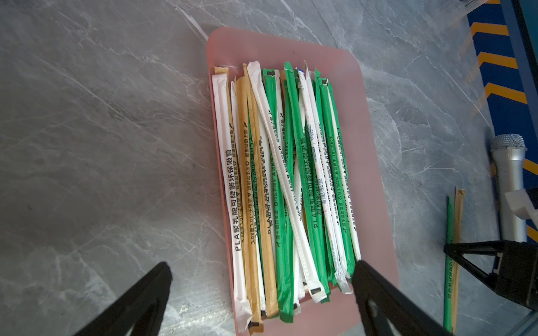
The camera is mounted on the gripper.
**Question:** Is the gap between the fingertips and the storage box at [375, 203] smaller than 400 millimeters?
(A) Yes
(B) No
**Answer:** (A)

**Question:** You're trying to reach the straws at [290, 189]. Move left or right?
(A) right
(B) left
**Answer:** (A)

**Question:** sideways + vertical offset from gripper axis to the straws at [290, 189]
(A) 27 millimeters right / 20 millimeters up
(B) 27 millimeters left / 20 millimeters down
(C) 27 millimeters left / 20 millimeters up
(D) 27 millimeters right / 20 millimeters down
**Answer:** (D)

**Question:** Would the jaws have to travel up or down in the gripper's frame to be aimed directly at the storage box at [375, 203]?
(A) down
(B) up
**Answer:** (A)

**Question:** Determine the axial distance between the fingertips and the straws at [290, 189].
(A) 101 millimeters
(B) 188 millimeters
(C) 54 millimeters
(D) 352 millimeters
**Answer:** (A)

